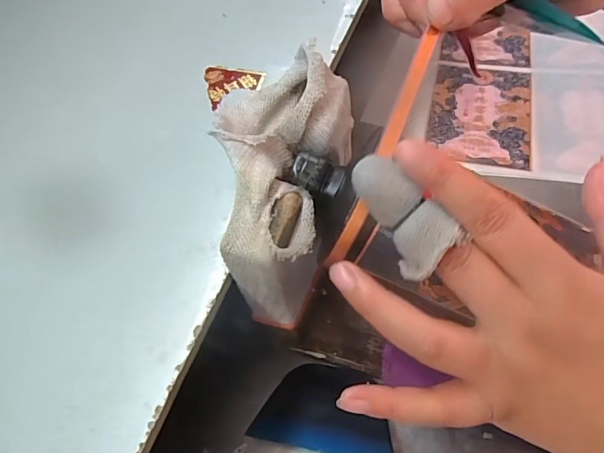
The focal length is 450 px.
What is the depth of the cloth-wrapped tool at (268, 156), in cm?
22.7
